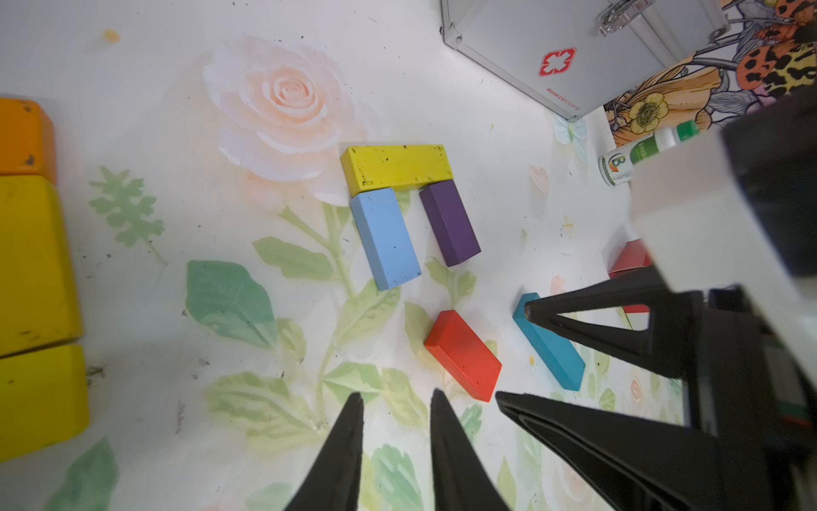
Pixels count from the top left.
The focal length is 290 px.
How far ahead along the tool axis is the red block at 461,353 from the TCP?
Still 3.4 inches.
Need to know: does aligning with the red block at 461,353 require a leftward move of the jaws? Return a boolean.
False
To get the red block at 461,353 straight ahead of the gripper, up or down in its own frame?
To aim directly at the red block at 461,353, the end effector must shift, in its own frame, down.
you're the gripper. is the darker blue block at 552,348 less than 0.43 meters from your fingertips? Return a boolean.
True
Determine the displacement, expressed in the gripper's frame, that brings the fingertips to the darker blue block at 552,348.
It's 5.5 inches right, 4.1 inches down and 5.1 inches forward in the gripper's frame.
